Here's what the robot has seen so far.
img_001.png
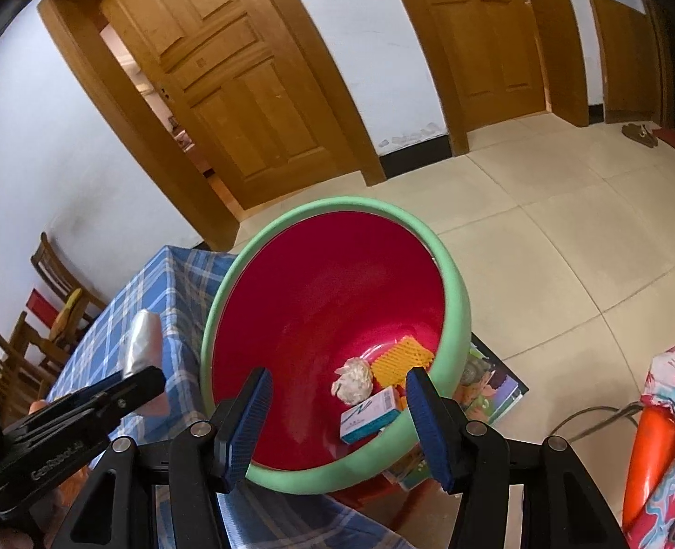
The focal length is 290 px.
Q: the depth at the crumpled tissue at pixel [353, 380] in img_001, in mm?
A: 384 millimetres
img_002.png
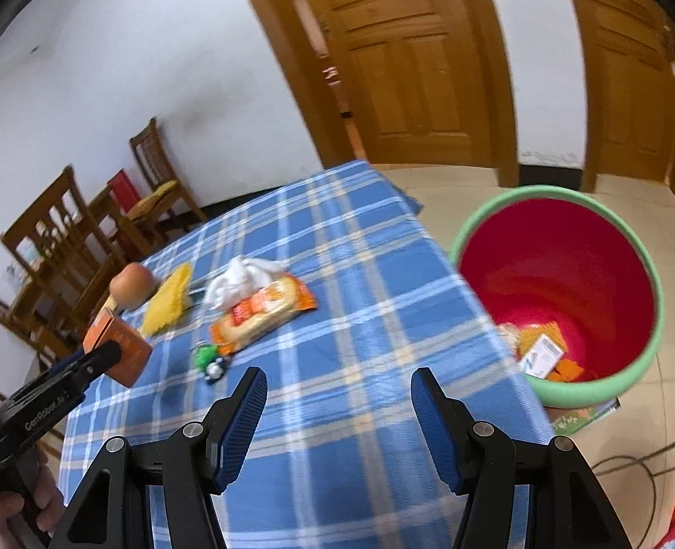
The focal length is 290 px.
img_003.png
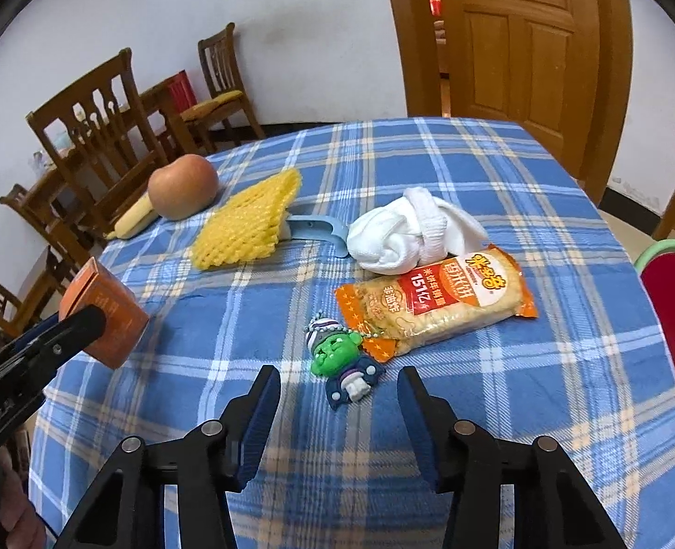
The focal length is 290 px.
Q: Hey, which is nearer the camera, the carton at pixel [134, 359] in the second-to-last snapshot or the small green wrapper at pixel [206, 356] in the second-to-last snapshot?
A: the carton
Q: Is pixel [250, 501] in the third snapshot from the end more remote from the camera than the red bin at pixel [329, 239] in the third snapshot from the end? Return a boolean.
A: false
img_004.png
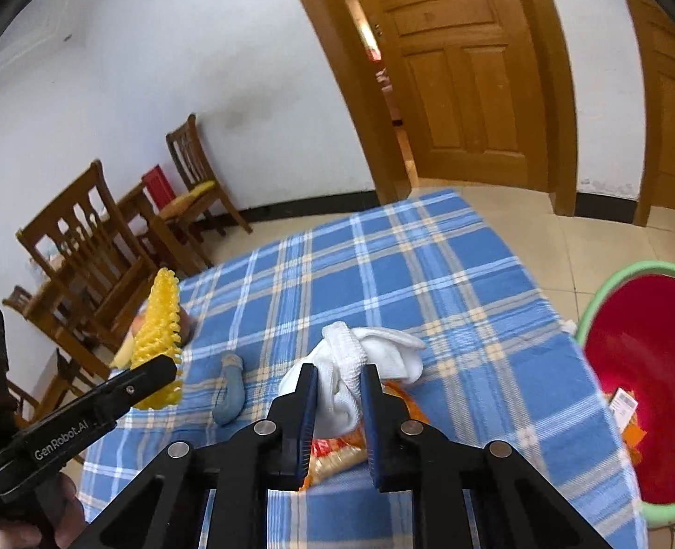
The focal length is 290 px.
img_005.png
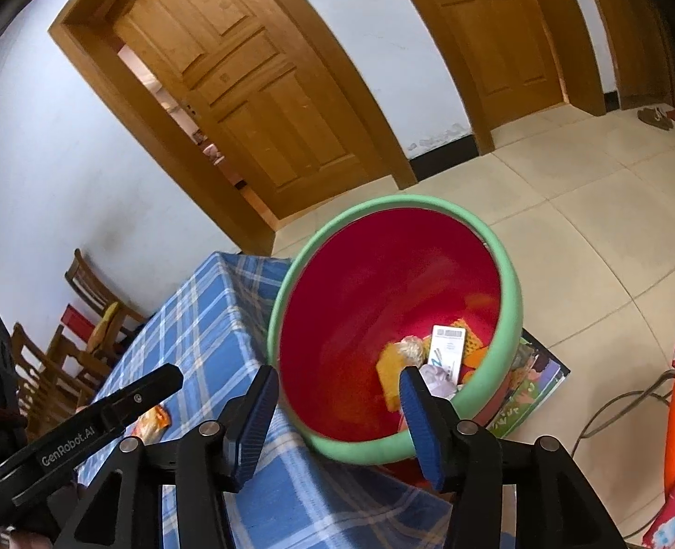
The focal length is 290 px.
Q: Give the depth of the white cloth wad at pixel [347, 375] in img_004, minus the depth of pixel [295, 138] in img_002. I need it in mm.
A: -1269 millimetres
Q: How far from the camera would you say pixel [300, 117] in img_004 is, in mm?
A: 1282 millimetres
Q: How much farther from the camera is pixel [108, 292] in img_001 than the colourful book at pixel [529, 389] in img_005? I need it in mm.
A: 1261 millimetres
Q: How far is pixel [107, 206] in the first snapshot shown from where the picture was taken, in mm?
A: 1175 millimetres
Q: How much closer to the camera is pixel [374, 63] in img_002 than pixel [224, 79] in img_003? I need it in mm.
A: 187 millimetres
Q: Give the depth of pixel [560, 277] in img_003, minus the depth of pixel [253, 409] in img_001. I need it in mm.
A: 56 millimetres
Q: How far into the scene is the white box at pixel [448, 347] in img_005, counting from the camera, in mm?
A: 379 millimetres
